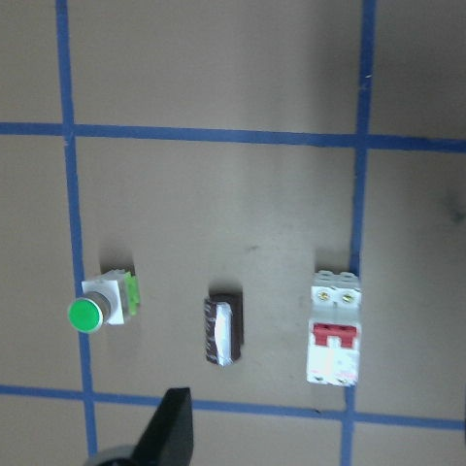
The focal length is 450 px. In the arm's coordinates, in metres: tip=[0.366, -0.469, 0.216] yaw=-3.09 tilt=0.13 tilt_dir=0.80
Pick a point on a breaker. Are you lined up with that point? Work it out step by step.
Breaker: at (333, 351)
Spot straight below the gripper: (329, 255)
Gap right in the picture ≈ 0.004 m
Gap up in the picture ≈ -0.062 m
Picture right, in the arm's axes = (cos(yaw), sin(yaw)) = (cos(-3.09), sin(-3.09)) = (-0.999, -0.052)
Picture up, in the arm's axes = (-sin(yaw), cos(yaw)) = (0.052, -0.999)
Move = gap right × picture right + gap up × picture up = 0.004 × (-0.999, -0.052) + (-0.062) × (0.052, -0.999) = (-0.007, 0.062) m
New position = tip + move = (0.366, -0.469) + (-0.007, 0.062) = (0.359, -0.407) m
Distance to move = √((-0.007)² + 0.062²) = 0.062 m
Lined up (within 0.02 m)? 0.062 ≥ 0.02, so no
